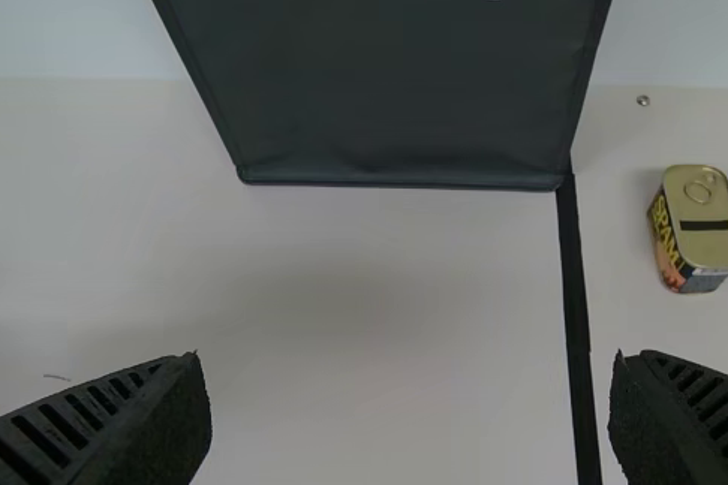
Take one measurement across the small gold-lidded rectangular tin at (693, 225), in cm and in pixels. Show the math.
Actual size ≈ 10.7 cm
Endpoints: (676, 167), (713, 290)
Size in the image = √((713 - 676)² + (290 - 167)²) = 128 px
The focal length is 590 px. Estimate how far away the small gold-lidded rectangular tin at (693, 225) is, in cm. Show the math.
Depth = focal length · actual size / size in the image = 590 · 10.7 / 128 = 49.3 cm
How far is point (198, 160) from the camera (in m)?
0.538
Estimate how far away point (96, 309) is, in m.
0.474
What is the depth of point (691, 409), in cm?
9.3
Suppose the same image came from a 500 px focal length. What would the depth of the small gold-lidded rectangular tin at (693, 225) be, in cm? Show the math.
Depth = focal length · actual size / size in the image = 500 · 10.7 / 128 = 41.8 cm
